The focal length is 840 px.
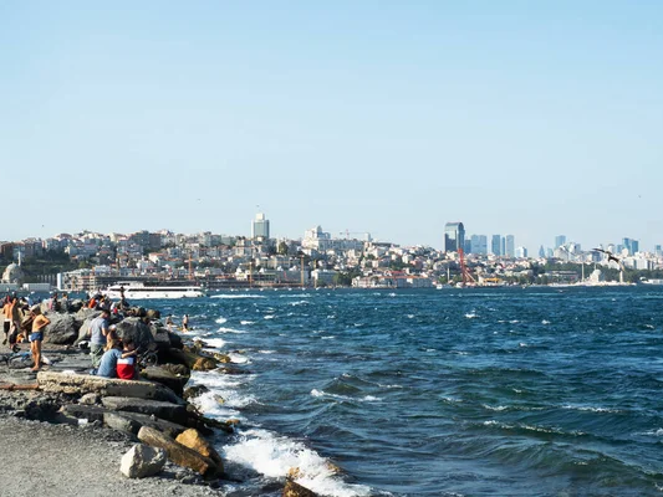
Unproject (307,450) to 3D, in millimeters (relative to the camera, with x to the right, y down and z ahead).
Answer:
(-397, 3402, 14069)

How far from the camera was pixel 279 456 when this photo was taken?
43.5 feet

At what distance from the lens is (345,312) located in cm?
7599

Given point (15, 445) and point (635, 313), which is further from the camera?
point (635, 313)

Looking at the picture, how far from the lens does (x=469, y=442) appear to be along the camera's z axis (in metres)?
15.3

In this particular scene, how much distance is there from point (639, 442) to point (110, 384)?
949 centimetres

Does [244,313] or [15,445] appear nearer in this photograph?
[15,445]

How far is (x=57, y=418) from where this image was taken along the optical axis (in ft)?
40.6

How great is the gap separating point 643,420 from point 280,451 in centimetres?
818

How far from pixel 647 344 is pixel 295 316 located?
36.1 meters

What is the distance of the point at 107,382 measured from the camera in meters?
13.7

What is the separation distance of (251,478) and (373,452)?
10.3ft

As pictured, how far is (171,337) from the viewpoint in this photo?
2745cm

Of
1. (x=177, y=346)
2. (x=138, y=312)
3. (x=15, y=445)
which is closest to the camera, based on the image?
(x=15, y=445)

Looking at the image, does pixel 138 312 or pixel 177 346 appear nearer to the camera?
pixel 177 346

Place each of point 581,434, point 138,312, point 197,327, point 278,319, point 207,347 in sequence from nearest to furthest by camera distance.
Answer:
point 581,434
point 207,347
point 138,312
point 197,327
point 278,319

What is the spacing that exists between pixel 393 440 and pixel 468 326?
3800cm

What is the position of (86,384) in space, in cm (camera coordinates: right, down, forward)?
(-400, 223, 1371)

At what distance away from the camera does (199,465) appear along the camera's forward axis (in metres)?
11.1

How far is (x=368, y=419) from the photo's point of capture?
17.8m

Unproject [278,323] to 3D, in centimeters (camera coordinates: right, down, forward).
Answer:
(-362, 510, 5659)

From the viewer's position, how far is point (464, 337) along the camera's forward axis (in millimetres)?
42377

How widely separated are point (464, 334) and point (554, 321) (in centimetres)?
1507
